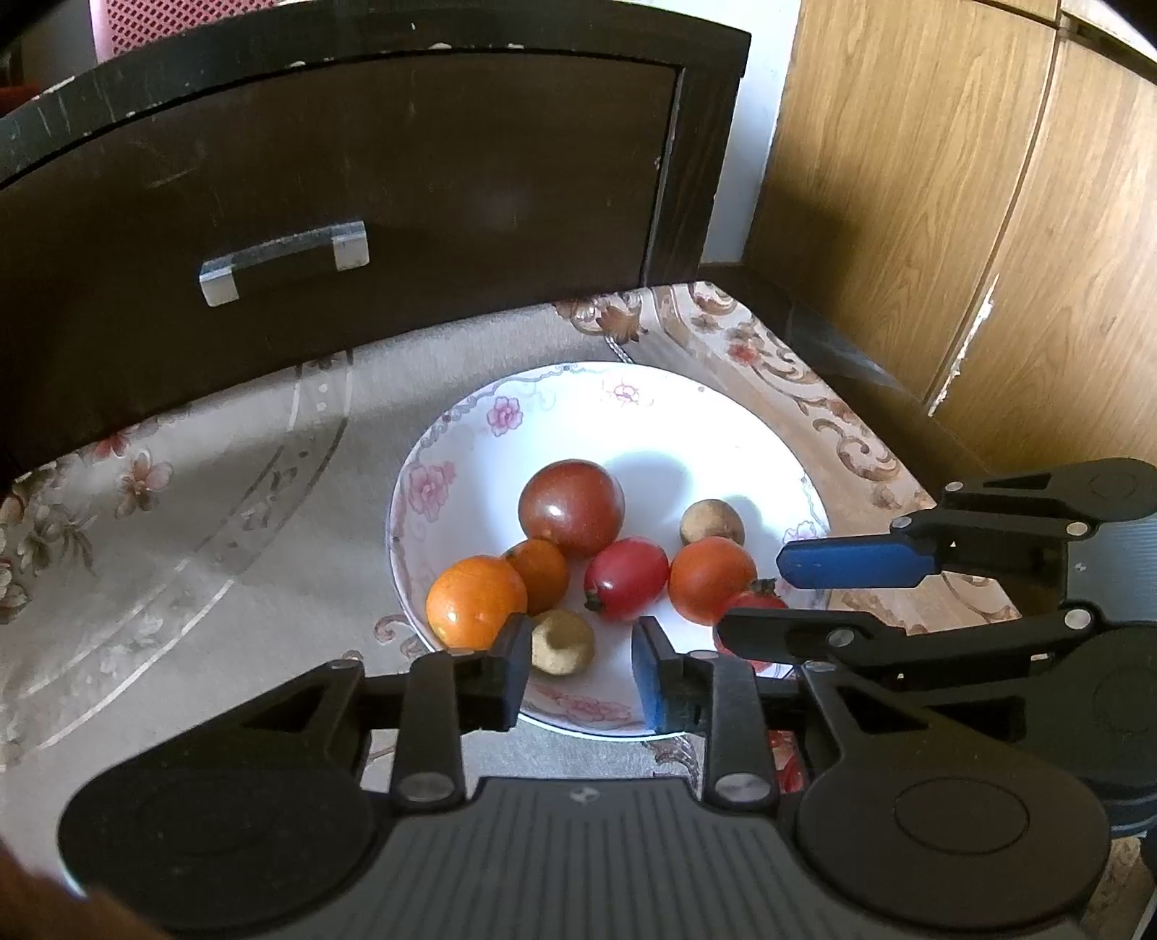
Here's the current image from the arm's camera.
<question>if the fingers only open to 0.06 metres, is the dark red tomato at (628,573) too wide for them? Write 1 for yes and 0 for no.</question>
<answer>0</answer>
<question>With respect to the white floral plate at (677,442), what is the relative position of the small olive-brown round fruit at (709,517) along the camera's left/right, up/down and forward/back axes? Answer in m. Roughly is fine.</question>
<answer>0.01 right, 0.04 down and 0.04 back</answer>
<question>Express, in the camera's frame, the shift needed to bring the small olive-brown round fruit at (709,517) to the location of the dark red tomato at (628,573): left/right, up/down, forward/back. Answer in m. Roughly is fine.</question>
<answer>0.04 left, 0.02 down and 0.02 back</answer>
